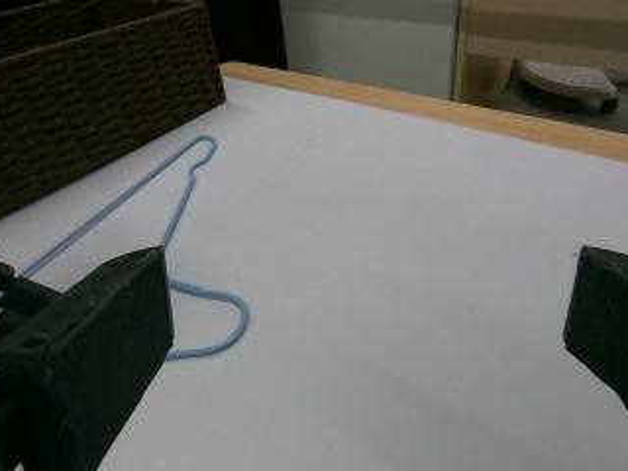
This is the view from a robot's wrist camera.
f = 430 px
Given the spot at pixel (615, 61) and the spot at pixel (471, 79), the farther one from the lens is the spot at pixel (471, 79).
The camera's distance to the spot at pixel (175, 93) comes out to 49.8 centimetres.
A string stretched from the spot at pixel (471, 79) to the spot at pixel (254, 356) would measure 154.4 centimetres.
